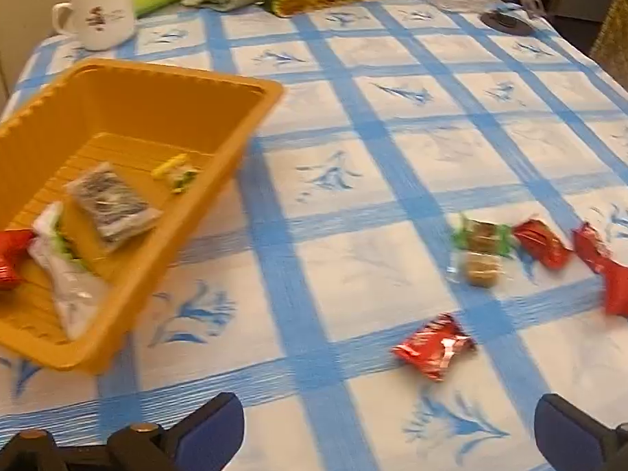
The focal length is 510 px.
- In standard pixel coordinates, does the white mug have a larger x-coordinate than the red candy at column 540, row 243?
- no
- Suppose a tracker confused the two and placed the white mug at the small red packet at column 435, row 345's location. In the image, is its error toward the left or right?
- right
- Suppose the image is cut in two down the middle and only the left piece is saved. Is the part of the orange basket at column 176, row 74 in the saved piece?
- yes
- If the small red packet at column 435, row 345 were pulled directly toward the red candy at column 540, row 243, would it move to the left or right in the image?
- right
